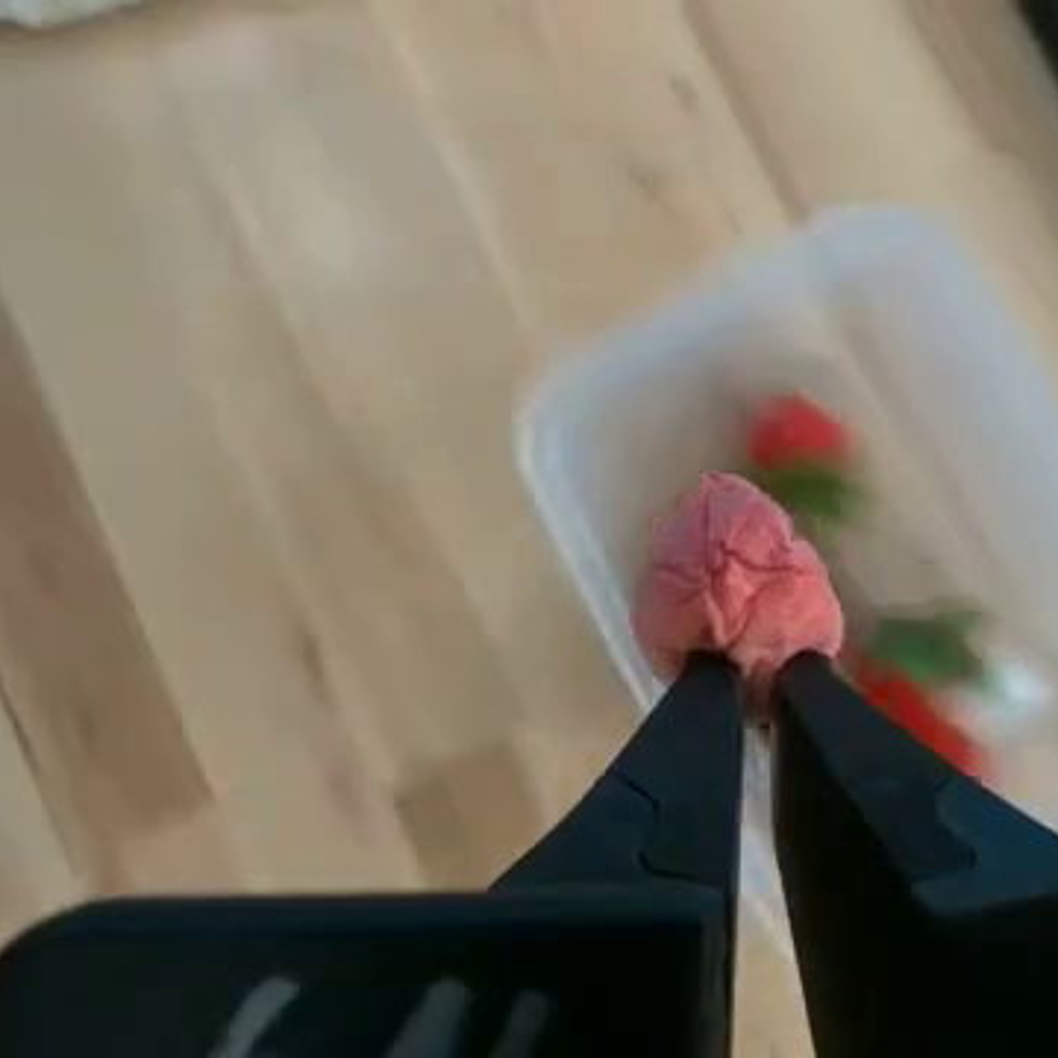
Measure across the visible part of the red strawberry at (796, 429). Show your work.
Actual size ≈ 2.9 cm
Opposite edges: (751, 434), (842, 426)
Size in the image = √((842 - 751)² + (434 - 426)²) = 91 px
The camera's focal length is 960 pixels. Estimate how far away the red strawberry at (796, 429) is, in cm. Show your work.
Distance = focal length · actual size / size in the image = 960 · 2.9 / 91 = 30.6 cm
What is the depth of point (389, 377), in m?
0.293
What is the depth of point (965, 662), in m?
0.290
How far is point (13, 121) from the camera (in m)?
0.295
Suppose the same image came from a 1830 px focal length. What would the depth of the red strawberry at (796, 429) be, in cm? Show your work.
Distance = focal length · actual size / size in the image = 1830 · 2.9 / 91 = 58.3 cm
